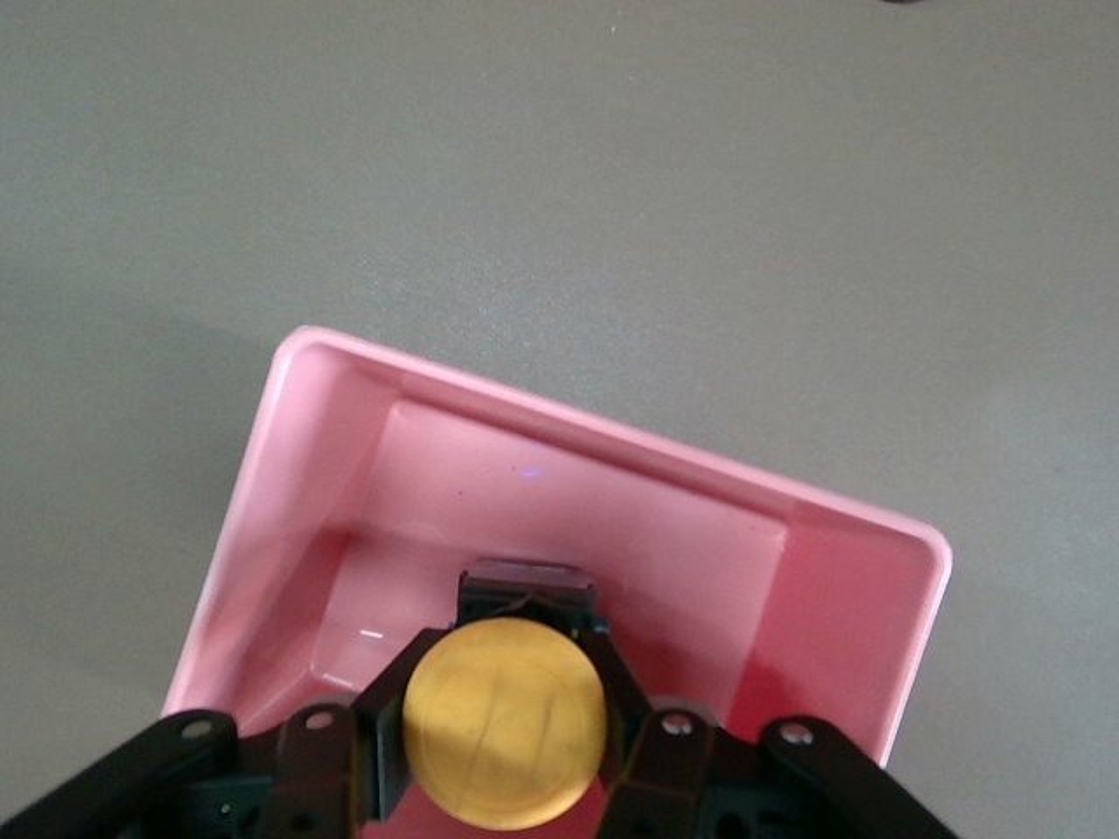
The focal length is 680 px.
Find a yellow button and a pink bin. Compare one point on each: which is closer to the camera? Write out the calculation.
Yellow button: at (502, 700), depth ≈ 12.3 cm
Pink bin: at (763, 595), depth ≈ 20.8 cm
Compare the depths: 12.3 < 20.8
Closer: yellow button
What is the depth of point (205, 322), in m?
0.205
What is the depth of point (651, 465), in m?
0.193
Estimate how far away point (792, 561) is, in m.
0.199
